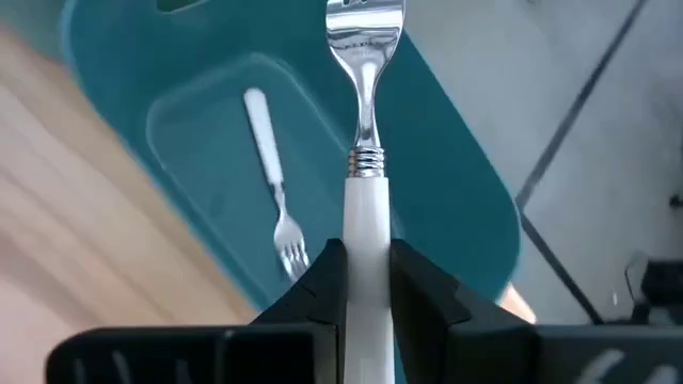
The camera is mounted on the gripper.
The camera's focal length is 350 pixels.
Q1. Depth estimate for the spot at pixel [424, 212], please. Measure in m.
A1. 0.306 meters.

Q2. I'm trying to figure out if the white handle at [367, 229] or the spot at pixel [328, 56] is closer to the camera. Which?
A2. The white handle at [367, 229].

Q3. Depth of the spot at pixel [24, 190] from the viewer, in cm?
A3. 22.2 centimeters.

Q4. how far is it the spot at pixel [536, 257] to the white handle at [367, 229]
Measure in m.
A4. 1.913 meters.

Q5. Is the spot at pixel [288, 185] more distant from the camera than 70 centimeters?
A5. No.

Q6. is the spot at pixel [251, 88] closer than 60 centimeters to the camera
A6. Yes.

